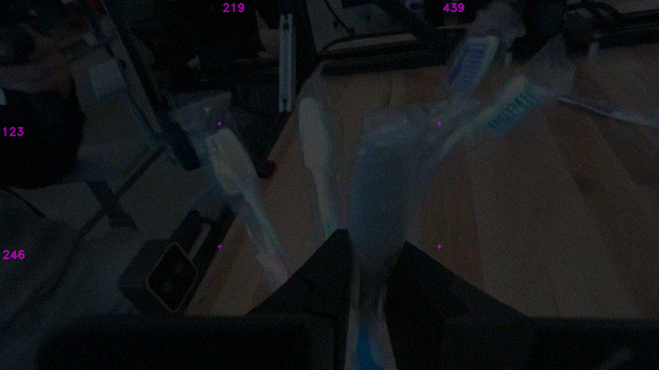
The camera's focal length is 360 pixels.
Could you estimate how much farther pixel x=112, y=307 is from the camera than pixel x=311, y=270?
0.466 meters
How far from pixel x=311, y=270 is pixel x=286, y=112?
0.472 meters
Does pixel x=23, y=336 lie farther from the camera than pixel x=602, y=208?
Yes
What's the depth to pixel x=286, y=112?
0.527 meters
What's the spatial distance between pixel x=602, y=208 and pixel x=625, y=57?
0.303 meters
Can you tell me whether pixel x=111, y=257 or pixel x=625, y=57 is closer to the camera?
Pixel x=625, y=57
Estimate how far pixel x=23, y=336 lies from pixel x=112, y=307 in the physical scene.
0.109 meters
